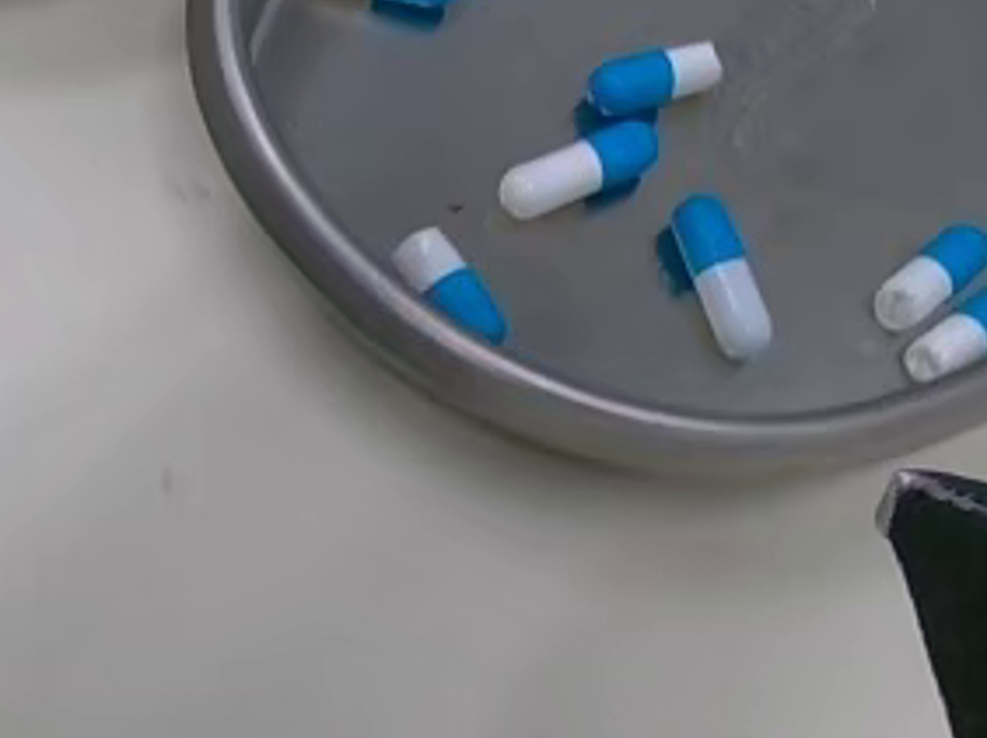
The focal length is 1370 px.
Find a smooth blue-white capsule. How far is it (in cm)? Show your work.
Position in the image: (614, 155)
Endpoints: (503, 196), (657, 141)
Size in the image = sqrt((657 - 503)**2 + (196 - 141)**2) = 164 px
Real size ~ 2.3 cm
Depth = focal length * real size / size in the image = 1370 * 2.3 / 164 = 19.2 cm
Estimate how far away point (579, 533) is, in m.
0.171
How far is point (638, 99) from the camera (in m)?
0.189
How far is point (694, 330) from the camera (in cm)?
18.4
